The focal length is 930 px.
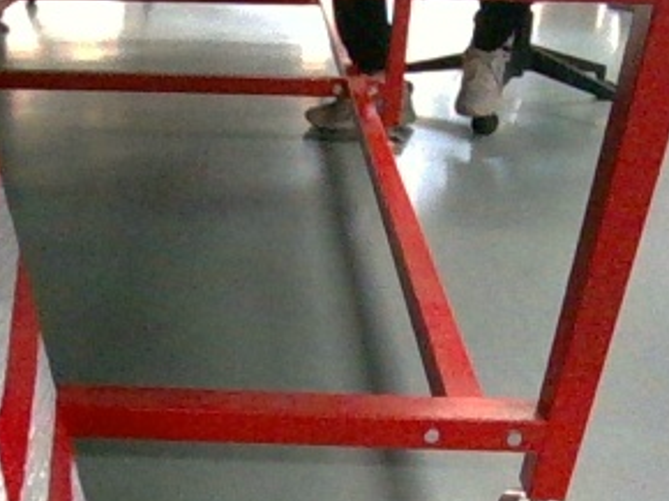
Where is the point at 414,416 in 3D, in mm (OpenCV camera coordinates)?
(77, 163, 903)

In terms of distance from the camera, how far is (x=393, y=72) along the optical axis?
2.144m

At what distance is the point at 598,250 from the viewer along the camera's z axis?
826 millimetres

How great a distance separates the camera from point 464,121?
2467mm

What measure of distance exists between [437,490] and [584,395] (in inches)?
8.37

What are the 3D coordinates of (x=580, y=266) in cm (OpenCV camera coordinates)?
(21.4, 1.7, 85.3)

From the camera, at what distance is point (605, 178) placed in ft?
2.663

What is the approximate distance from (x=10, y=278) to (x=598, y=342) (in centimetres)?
53.3

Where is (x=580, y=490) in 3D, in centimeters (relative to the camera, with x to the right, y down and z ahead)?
(27.1, 26.8, 103.9)

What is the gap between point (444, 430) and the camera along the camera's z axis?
0.910 metres

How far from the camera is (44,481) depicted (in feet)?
2.097

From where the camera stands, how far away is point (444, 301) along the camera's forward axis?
114.2 centimetres

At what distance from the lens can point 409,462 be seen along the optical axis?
1.062 m

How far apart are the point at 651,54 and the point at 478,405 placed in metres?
0.361

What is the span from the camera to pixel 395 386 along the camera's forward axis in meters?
1.188
